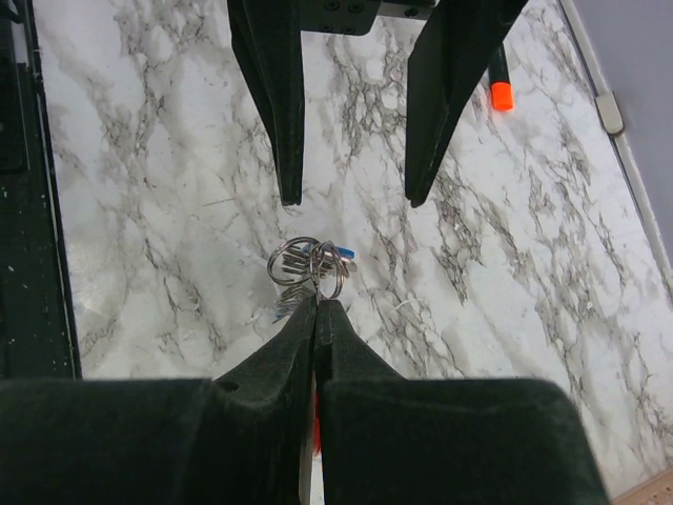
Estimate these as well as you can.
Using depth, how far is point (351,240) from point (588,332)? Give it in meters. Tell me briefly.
Point (351,240) and point (588,332) are 0.322 meters apart.
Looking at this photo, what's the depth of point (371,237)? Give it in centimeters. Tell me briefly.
Along the camera's viewing axis, point (371,237) is 45.0 centimeters out.
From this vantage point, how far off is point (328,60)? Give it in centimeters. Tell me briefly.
From the viewpoint of this photo, point (328,60) is 48.8 centimeters away.
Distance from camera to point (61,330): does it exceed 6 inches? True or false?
true
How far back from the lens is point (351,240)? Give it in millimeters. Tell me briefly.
The camera sees point (351,240) at a depth of 442 millimeters.
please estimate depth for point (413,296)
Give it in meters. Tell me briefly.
The depth of point (413,296) is 0.448 meters.
